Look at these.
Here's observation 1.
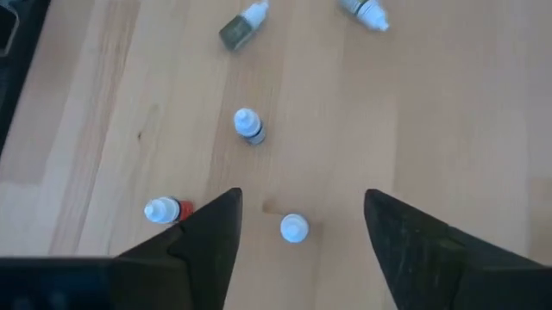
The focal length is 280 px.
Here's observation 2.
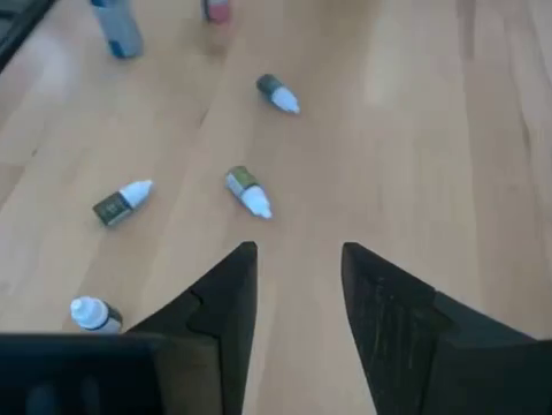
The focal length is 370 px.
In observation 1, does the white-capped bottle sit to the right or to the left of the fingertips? Right.
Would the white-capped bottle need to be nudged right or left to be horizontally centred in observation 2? Right.
